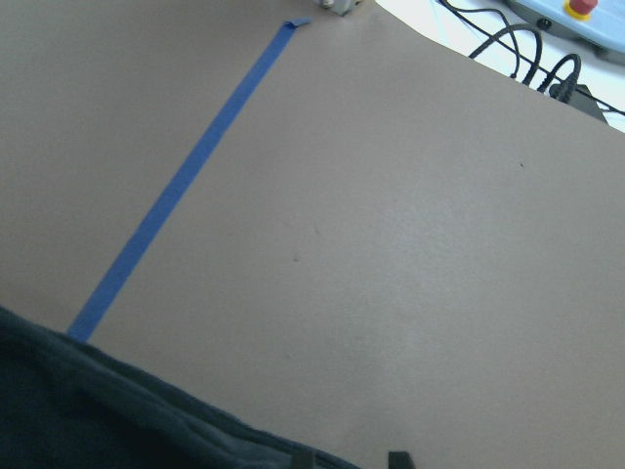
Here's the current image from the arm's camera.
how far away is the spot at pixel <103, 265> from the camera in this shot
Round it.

about 21 cm

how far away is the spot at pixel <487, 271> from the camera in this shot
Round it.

about 26 cm

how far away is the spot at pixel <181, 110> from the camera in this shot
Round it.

about 26 cm

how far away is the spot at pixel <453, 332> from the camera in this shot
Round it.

about 24 cm

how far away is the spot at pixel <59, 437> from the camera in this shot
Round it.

about 18 cm

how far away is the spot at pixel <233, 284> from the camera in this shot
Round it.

about 23 cm

